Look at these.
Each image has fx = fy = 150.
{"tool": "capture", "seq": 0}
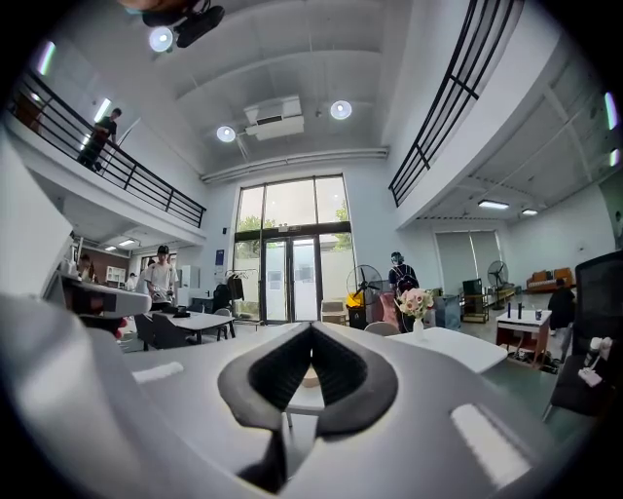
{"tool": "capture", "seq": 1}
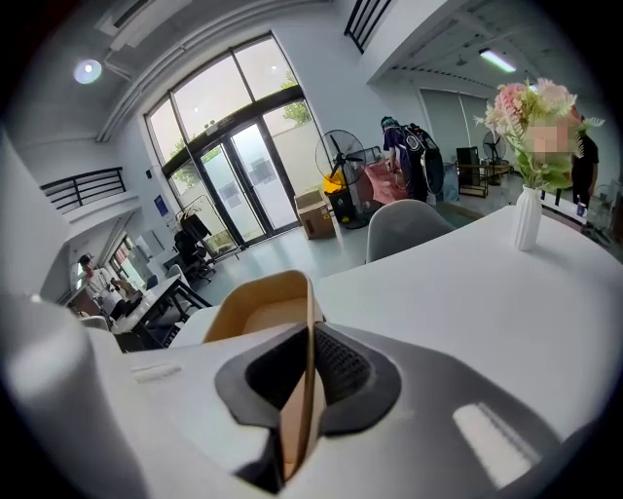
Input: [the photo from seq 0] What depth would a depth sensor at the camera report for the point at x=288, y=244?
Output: 4.08 m.
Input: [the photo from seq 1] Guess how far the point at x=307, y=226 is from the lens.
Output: 2.36 m.
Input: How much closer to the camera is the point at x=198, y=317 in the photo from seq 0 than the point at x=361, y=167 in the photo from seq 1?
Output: 0.63 m.
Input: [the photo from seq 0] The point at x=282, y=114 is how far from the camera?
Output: 2.58 m.
